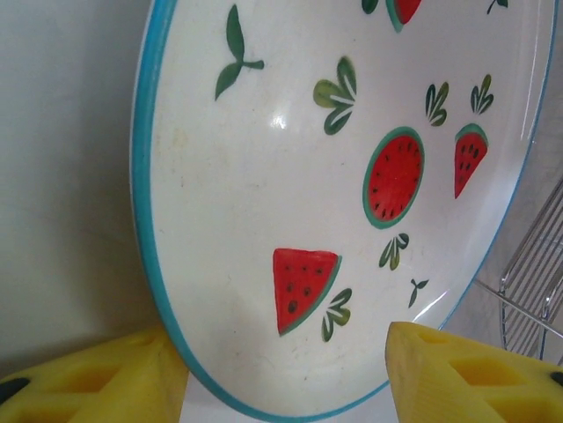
Query: How would the gripper need to translate, in its own coordinates, for its tips to touch the watermelon plate near (290, 176)? In cm, please.
Result: 0.1 to the right; 3.7 up; 2.7 forward
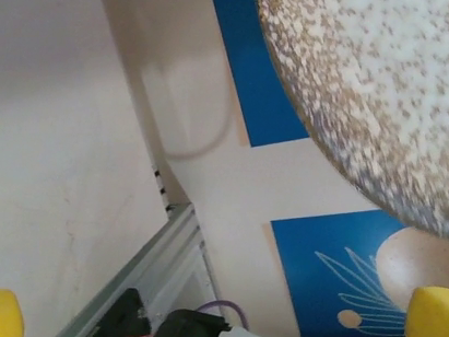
Query: How would the gripper need to translate, in its own coordinates, for its tips to touch the speckled plate near (413, 51)? In cm, please.
Result: 8.7 to the right; 3.0 up; 11.6 forward
